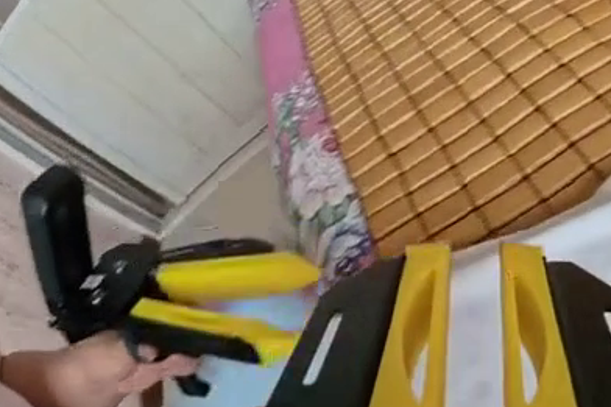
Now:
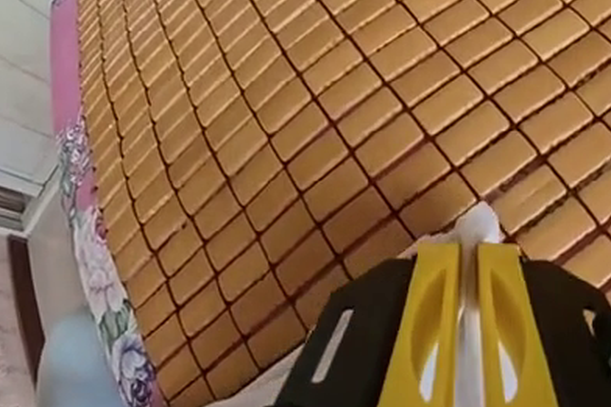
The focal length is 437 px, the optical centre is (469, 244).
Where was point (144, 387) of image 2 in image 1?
[353, 262]
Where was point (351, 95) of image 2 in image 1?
[576, 49]
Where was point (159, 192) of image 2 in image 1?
[400, 114]
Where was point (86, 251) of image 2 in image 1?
[308, 164]
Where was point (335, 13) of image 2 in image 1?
[556, 4]
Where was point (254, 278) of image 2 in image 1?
[494, 162]
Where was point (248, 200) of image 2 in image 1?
[490, 113]
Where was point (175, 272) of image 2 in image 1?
[412, 166]
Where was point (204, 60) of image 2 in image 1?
[443, 32]
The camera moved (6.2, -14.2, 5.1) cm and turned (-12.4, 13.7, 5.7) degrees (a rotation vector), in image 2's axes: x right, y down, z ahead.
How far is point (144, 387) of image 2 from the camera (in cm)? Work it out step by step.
In image 1: (353, 262)
Lens distortion: too large to triangulate
Depth ≈ 24.7 cm
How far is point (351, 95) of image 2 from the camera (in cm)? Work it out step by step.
In image 1: (576, 49)
Lens distortion: too large to triangulate
Depth ≈ 24.7 cm
